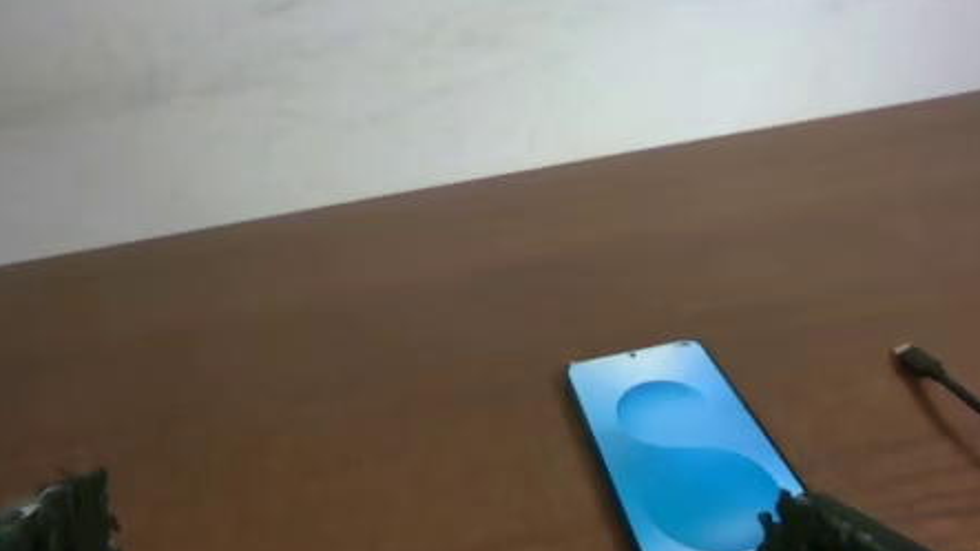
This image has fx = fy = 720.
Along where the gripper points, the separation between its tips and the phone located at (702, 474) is 17 cm.
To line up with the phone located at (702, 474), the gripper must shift right.
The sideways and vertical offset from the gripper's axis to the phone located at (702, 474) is 11 cm to the right and 14 cm down.
